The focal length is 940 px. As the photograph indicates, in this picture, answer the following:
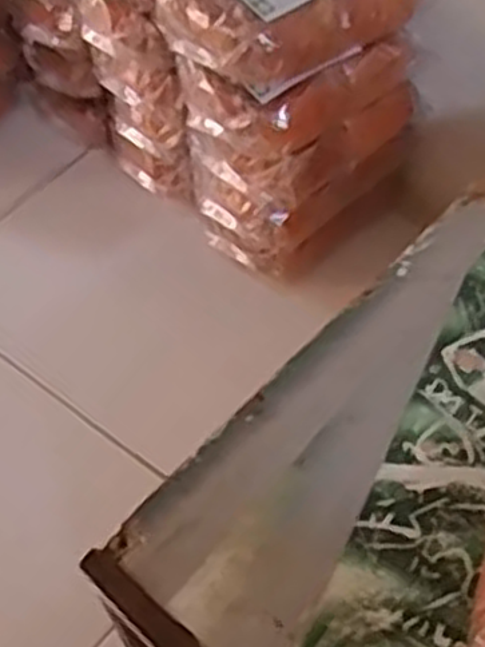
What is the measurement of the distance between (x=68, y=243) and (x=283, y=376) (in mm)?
409

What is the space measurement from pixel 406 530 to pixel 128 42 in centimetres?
49.0

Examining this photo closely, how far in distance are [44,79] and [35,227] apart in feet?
0.529

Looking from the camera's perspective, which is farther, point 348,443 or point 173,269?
point 173,269

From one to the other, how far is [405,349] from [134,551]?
221mm

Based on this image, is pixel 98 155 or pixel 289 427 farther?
pixel 98 155

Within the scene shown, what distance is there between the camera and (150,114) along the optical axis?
0.898 m

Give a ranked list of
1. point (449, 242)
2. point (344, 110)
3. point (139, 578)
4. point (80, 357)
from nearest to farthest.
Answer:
point (139, 578) < point (449, 242) < point (344, 110) < point (80, 357)

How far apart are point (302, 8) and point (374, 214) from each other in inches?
11.48

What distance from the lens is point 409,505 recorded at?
0.574 metres

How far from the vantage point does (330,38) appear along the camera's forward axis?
2.357 ft

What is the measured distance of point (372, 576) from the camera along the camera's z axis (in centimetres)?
55.2

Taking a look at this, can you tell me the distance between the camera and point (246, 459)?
60.3 centimetres

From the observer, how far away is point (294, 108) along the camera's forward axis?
741 mm

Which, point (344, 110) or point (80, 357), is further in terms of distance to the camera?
point (80, 357)

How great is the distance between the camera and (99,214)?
3.204ft

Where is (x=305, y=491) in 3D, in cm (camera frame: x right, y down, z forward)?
(3.9, 10.3, 58.7)

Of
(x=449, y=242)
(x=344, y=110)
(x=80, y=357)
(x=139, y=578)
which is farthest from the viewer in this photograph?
(x=80, y=357)

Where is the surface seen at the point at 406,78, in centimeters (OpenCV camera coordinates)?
(14.2, -21.2, 80.1)

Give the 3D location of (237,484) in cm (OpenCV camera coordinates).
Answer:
(-0.3, 10.0, 59.3)

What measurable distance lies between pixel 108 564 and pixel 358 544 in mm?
149

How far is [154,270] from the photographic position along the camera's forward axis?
958mm

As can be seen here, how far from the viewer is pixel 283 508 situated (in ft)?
1.910
